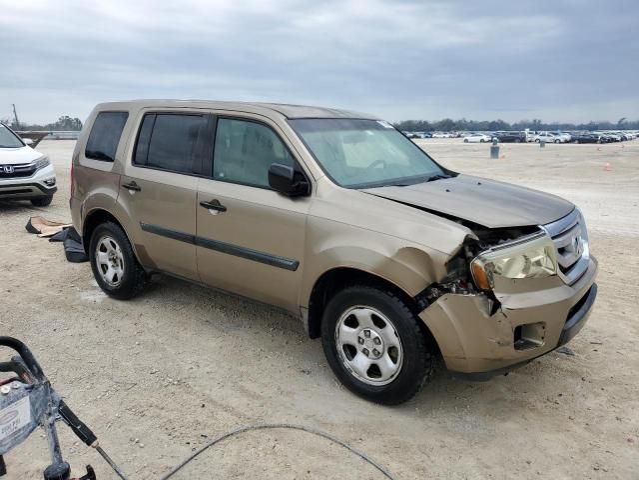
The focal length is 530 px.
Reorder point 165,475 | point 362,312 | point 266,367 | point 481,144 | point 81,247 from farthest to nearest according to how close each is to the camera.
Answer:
point 481,144 → point 81,247 → point 266,367 → point 362,312 → point 165,475

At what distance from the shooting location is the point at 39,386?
80.7 inches

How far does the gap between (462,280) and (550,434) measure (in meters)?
1.09

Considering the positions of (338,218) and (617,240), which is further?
(617,240)

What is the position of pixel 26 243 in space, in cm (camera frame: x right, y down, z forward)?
(-423, 5, 765)

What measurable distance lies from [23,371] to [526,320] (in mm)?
2492

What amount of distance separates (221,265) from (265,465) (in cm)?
170

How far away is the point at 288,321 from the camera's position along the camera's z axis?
480 cm

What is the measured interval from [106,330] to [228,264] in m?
1.41

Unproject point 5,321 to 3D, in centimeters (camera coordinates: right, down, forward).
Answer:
(-284, 74, 480)

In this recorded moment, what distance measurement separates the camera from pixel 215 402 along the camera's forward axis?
3480 mm

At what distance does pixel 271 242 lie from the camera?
3.75m

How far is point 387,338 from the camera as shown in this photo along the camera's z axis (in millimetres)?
3266

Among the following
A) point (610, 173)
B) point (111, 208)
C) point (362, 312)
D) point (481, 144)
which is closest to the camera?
point (362, 312)

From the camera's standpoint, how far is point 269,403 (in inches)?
137

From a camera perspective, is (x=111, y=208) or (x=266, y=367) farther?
(x=111, y=208)

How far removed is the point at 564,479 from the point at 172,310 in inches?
140

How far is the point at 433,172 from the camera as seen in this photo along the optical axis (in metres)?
4.46

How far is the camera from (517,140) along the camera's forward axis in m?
65.9

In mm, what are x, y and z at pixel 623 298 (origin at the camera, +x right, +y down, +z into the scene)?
(2998, 576, 5223)

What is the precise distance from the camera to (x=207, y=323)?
475 centimetres

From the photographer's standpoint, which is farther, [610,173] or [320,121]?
[610,173]

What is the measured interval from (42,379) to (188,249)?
2315 mm
